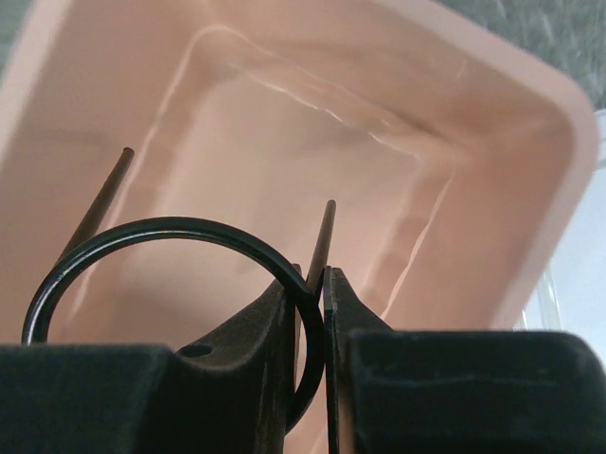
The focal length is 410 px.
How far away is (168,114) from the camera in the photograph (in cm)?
28.6

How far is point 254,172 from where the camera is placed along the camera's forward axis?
0.29 metres

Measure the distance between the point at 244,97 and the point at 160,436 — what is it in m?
0.27

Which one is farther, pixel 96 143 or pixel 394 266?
pixel 394 266

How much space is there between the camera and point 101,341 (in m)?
0.30

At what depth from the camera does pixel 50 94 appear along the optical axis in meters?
0.20

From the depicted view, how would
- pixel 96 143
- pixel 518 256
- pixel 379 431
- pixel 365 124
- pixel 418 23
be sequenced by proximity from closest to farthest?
1. pixel 379 431
2. pixel 418 23
3. pixel 518 256
4. pixel 96 143
5. pixel 365 124

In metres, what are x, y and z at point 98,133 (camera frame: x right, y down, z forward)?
(-0.121, -0.055, 0.251)

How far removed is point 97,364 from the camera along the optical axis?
35mm

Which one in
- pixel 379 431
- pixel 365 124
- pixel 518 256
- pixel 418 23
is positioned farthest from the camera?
pixel 365 124

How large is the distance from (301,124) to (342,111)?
0.098 ft

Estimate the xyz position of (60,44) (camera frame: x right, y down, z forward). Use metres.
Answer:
(-0.106, -0.080, 0.186)

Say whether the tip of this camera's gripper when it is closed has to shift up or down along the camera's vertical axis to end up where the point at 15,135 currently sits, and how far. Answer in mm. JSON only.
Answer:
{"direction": "up", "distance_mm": 58}

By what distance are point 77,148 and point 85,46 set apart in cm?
5.7

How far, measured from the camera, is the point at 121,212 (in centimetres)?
29.3

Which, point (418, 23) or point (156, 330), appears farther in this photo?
point (156, 330)

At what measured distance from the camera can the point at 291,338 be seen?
12.4cm

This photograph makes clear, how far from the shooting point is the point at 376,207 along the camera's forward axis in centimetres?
29.6

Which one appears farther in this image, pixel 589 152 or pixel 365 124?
pixel 365 124

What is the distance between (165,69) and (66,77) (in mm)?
89

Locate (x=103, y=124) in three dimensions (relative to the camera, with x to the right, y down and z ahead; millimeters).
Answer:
(-119, -62, 254)

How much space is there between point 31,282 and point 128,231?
16.4 cm

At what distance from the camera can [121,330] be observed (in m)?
0.30

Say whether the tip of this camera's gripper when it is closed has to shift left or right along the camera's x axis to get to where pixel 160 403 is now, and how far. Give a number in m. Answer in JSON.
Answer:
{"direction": "left", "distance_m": 0.017}

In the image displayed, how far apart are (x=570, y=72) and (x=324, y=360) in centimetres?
30.0

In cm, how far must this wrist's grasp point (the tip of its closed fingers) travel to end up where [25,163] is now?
15.2

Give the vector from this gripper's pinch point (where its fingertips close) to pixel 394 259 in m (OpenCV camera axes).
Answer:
(0.064, 0.006, 0.153)
